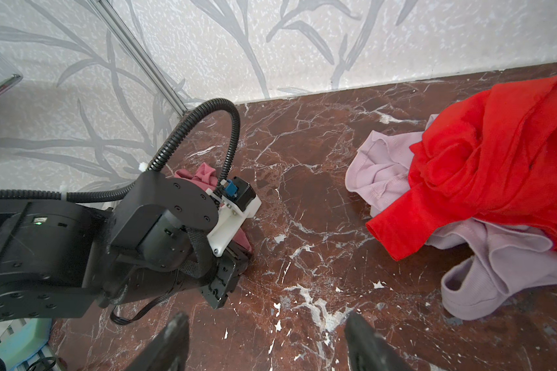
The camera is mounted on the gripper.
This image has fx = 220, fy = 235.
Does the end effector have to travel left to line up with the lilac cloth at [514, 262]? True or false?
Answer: False
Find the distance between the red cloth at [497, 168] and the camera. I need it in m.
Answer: 0.209 meters
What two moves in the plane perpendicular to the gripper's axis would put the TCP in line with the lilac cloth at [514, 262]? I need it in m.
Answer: 0.240 meters right, 0.058 meters down
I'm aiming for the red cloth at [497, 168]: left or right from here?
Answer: Right
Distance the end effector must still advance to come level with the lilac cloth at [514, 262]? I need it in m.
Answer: 0.096 meters
